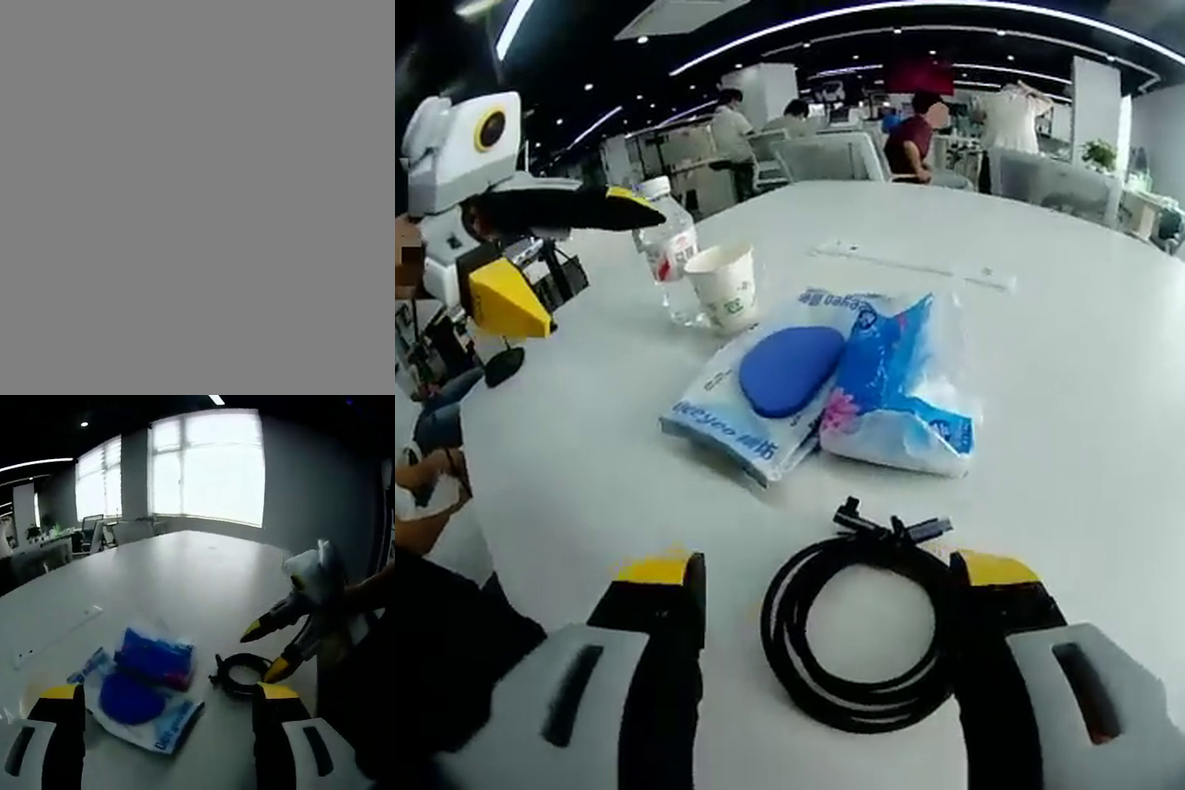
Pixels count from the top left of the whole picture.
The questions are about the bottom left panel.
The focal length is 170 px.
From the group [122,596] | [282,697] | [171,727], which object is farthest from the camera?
[122,596]

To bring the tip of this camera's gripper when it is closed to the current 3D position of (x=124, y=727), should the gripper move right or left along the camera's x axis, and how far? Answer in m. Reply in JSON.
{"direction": "left", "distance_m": 0.086}

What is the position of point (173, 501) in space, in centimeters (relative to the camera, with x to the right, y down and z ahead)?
(-34.8, -145.4, 249.8)

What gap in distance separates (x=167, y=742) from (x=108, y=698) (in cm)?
12.3

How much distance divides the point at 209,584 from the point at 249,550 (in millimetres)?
568

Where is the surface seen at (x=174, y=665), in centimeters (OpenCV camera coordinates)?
(-3.7, 12.5, 27.6)

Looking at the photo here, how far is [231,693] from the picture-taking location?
0.865ft

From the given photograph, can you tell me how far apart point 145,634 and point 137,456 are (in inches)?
127.17

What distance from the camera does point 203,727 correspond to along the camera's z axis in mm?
207

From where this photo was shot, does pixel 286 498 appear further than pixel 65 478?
No

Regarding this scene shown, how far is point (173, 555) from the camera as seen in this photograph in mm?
873

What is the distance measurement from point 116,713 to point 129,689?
5.1cm

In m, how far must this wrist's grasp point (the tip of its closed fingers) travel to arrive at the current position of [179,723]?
0.150

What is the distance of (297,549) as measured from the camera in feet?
5.978

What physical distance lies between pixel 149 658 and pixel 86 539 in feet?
10.065

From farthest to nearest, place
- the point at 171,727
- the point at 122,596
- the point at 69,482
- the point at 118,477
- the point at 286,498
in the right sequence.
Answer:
the point at 69,482 > the point at 118,477 > the point at 286,498 > the point at 122,596 > the point at 171,727

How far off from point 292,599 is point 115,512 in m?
3.699

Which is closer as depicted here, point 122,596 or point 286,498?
point 122,596

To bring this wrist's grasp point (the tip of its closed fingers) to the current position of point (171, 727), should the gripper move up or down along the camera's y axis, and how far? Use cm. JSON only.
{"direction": "down", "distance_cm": 13.3}

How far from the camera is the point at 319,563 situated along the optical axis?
0.177 m

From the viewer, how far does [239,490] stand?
1.959 metres

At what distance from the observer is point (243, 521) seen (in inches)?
83.86

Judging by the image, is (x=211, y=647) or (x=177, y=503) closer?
(x=211, y=647)

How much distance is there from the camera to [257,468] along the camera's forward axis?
169.0 centimetres

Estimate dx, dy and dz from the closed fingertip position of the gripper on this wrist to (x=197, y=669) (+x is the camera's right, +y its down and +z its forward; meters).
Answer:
(0.020, 0.086, 0.188)

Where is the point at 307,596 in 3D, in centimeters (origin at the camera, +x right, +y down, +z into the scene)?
(14.2, 0.3, 19.3)

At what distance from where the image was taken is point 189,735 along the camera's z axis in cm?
19.5
